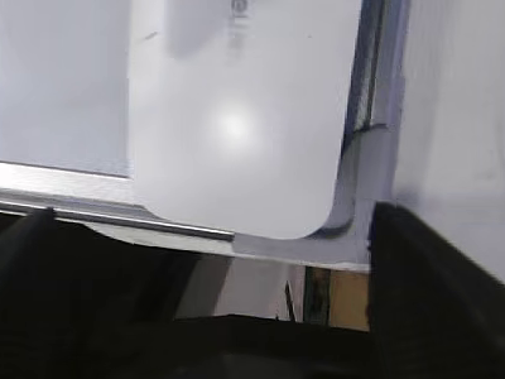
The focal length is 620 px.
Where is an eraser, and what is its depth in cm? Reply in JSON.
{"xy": [245, 51], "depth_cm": 16.5}
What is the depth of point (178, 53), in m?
0.169
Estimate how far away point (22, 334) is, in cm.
9.8
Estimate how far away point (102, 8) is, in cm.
21.2
